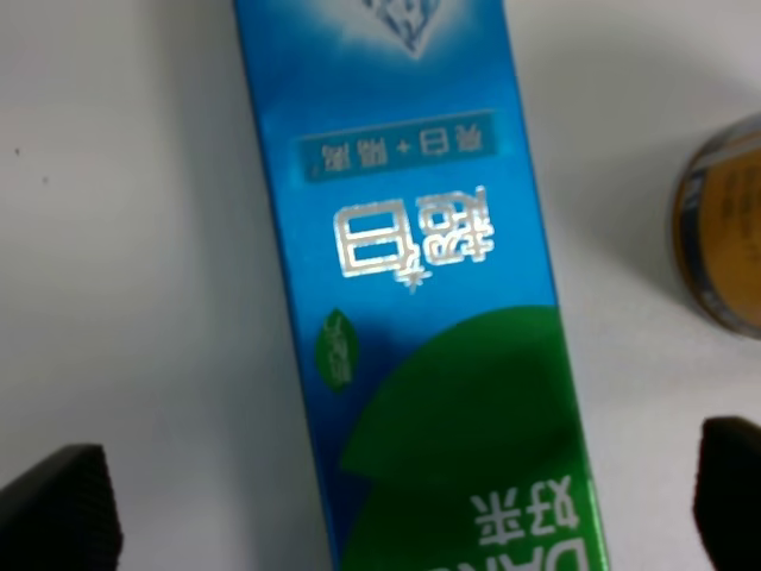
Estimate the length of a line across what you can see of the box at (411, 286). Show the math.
True size ≈ 5.3 cm
Edge pixels: (289, 308), (549, 262)
Size in pixels = sqrt((549 - 289)^2 + (308 - 262)^2) = 264 px
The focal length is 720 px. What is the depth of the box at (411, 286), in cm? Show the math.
Depth = focal length * true size / size in pixels = 720 * 5.3 / 264 = 14.5 cm
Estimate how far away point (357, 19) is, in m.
0.148
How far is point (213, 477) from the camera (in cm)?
17.5
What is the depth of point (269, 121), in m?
0.144
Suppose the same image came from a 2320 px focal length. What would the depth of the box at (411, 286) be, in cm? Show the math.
Depth = focal length * true size / size in pixels = 2320 * 5.3 / 264 = 46.6 cm
